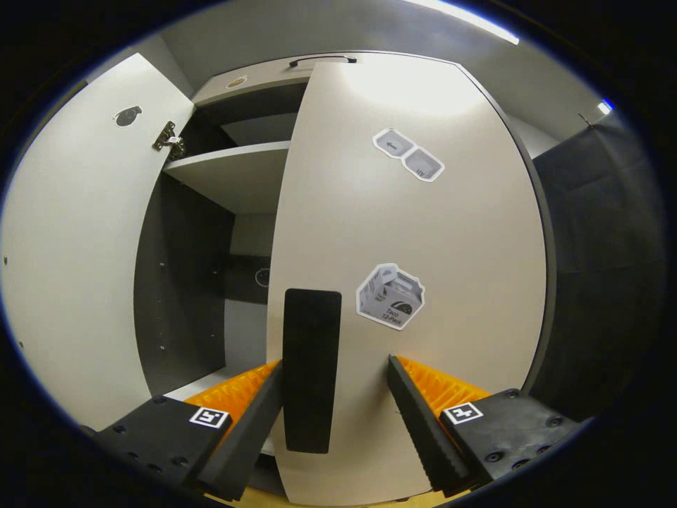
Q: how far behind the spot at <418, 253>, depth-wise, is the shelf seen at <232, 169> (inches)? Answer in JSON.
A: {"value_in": 5.0}
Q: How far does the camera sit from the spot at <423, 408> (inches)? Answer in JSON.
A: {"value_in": 2.8}
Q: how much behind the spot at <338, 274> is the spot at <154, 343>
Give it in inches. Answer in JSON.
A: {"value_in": 3.1}
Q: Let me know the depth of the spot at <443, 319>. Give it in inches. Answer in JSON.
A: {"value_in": 6.0}
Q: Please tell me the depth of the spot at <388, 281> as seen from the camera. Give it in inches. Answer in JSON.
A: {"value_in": 6.2}
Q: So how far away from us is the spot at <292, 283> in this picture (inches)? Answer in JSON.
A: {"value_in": 6.3}
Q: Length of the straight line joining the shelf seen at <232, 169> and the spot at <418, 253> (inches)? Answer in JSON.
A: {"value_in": 11.5}
